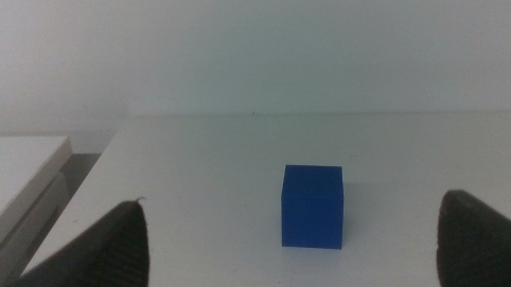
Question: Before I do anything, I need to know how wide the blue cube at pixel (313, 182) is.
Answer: Maybe 4.8 cm.

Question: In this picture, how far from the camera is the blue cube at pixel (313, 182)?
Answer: Estimated at 40.0 cm.

